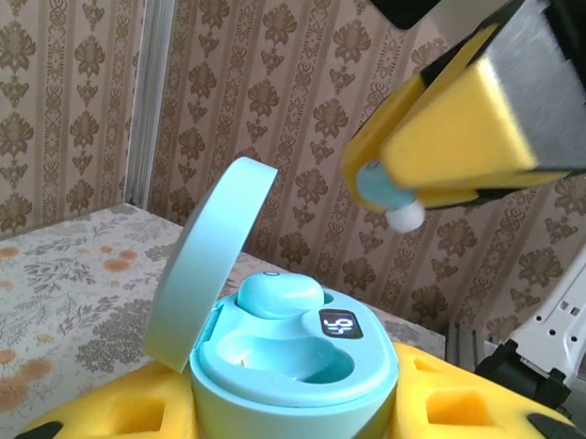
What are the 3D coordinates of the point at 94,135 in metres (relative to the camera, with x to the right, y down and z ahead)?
(-0.393, -0.165, 0.809)

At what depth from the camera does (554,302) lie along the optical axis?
424 millimetres

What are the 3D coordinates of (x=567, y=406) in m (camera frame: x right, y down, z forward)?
(0.422, 0.288, 0.640)

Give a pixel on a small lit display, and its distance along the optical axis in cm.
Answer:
(338, 325), 8.9 cm

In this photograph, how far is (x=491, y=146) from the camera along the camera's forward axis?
117 millimetres

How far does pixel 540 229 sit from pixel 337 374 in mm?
734

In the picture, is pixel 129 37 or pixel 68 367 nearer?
pixel 68 367

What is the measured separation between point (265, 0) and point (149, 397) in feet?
2.675

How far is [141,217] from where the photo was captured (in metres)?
0.857

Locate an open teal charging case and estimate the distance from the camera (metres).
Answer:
(292, 389), 0.064 metres

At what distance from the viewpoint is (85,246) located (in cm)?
70.0

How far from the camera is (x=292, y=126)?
799 mm

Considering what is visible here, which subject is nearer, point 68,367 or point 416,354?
point 416,354

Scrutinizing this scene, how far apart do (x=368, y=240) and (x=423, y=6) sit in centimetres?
64.3

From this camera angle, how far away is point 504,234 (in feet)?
2.333

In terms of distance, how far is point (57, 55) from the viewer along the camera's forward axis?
67.5 cm

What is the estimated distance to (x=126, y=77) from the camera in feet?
2.730

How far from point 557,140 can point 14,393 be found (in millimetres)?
503

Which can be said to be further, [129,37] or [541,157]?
[129,37]
